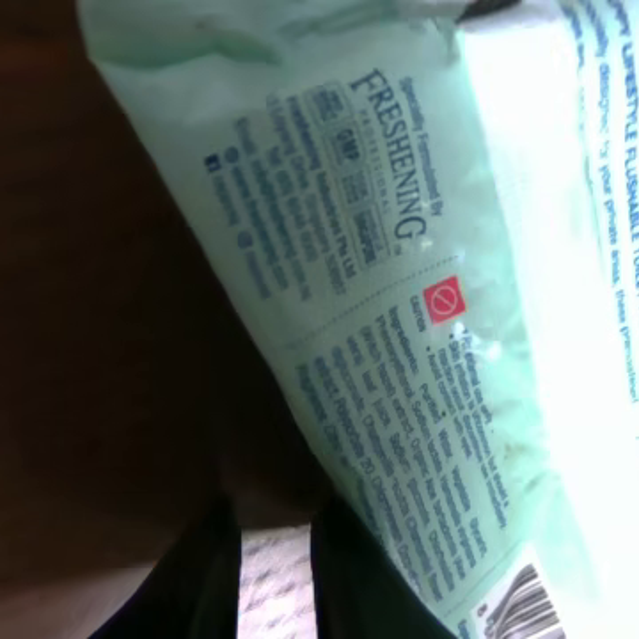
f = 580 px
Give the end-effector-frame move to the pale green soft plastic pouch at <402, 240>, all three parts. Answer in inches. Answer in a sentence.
To bring the fingertips to the pale green soft plastic pouch at <402, 240>, the gripper must move 0.7 in to the right, 1.9 in up and 0.1 in back.

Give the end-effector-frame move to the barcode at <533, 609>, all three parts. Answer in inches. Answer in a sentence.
To bring the fingertips to the barcode at <533, 609>, the gripper must move 1.8 in to the right, 0.5 in down and 0.2 in back.

